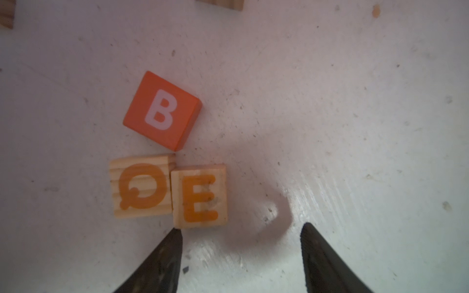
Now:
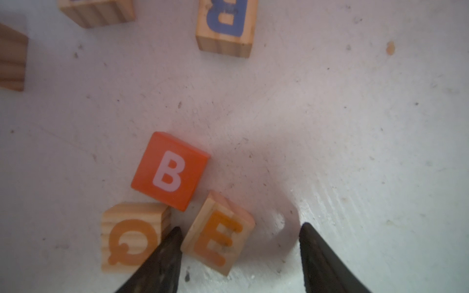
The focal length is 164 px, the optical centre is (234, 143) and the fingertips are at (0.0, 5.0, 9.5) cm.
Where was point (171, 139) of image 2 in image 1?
[164, 79]
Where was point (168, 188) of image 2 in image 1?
[160, 126]
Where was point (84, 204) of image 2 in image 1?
[75, 148]
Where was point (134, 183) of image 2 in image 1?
[126, 120]
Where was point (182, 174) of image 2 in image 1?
[174, 113]
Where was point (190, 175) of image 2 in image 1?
[181, 115]
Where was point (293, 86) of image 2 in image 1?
[284, 41]
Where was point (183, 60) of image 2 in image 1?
[178, 9]
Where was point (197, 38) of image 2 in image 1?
out of view
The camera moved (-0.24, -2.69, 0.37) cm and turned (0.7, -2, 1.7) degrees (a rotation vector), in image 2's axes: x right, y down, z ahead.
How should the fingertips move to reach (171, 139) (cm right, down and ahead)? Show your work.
In image 1: (164, 79)
Lens distortion: small, but non-square pixels can throw off triangulation
Depth ≈ 8.3 cm
Right of the camera = (x − centre x) × depth / focal length = (171 − 234) × 8.3 / 164 = -3.2 cm
Down from the camera = (y − centre y) × depth / focal length = (139 − 143) × 8.3 / 164 = -0.2 cm
From the fingertips = (right, down, depth) − fingertips = (-3.2, -0.2, 8.3) − (0.0, 5.0, 9.5) = (-3.2, -5.2, -1.2) cm
Between the fingers? no
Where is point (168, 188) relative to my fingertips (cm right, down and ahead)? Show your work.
In image 1: (160, 126)
Lens distortion: small, but non-square pixels can throw off triangulation
Depth ≈ 8.3 cm
Right of the camera ≈ -3.4 cm
Down from the camera ≈ 2.1 cm
From the fingertips = (right, down, depth) − fingertips = (-3.4, 2.1, 8.3) − (0.0, 5.0, 9.5) = (-3.4, -2.9, -1.2) cm
Between the fingers? no
